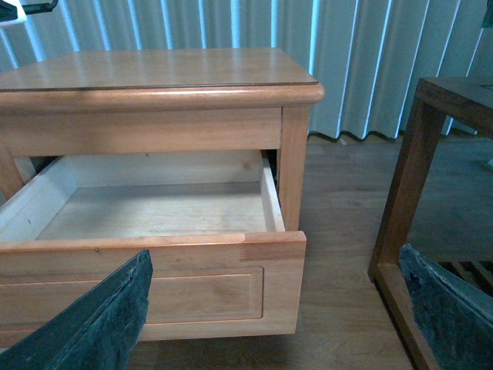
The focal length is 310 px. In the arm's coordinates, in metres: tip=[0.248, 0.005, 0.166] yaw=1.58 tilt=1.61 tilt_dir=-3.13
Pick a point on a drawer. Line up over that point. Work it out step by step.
Drawer: at (155, 209)
Going straight down, the gripper lands: below the image
Gap right in the image ≈ -0.164 m
Gap up in the image ≈ 0.343 m
Image right, in the arm's axes = (cos(yaw), sin(yaw)) = (cos(1.58), sin(1.58)) = (-0.009, 1.000)
Image up, in the arm's axes = (-sin(yaw), cos(yaw)) = (-1.000, -0.009)
Move = gap right × image right + gap up × image up = -0.164 × (-0.009, 1.000) + 0.343 × (-1.000, -0.009) = (-0.342, -0.167) m
New position = tip + move = (0.248, 0.005) + (-0.342, -0.167) = (-0.094, -0.162) m
Length of the move = √((-0.342)² + (-0.167)²) = 0.381 m
Lined up already (within 0.02 m)? 0.381 ≥ 0.02, so no
